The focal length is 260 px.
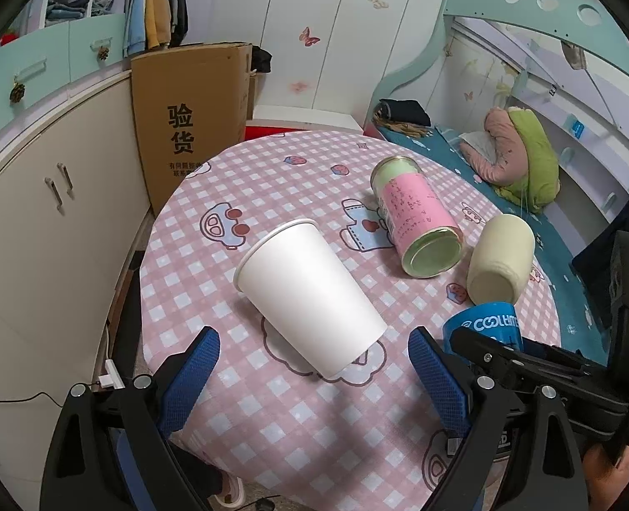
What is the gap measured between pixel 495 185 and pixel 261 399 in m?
1.593

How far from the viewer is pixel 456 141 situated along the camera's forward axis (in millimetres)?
1417

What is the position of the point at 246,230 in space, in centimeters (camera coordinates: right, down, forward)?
(-6.6, -2.4, 24.1)

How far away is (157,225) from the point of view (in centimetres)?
22.4

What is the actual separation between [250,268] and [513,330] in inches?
7.20

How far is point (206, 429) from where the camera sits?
0.402 ft

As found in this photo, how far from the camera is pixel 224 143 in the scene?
0.898 m

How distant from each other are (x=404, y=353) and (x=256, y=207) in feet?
0.665

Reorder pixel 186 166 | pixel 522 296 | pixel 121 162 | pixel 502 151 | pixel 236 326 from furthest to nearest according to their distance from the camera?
pixel 502 151, pixel 186 166, pixel 121 162, pixel 522 296, pixel 236 326

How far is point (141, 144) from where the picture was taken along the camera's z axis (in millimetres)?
810

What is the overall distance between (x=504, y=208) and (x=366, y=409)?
137.1 cm

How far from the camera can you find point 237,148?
34.8 cm

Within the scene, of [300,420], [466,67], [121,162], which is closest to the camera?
[300,420]

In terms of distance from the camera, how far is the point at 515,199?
111.1cm

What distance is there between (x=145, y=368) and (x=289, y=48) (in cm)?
172.3

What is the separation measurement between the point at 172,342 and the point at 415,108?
165.8 cm

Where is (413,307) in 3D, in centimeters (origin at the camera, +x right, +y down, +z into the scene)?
(8.9, 4.7, 21.6)

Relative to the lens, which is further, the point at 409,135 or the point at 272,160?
the point at 409,135

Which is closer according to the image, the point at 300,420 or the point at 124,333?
the point at 300,420

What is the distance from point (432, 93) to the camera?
1.386 meters

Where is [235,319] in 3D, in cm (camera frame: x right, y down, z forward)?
(-5.8, 4.7, 17.9)

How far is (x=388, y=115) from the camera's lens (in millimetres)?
1287

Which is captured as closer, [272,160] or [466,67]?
[272,160]
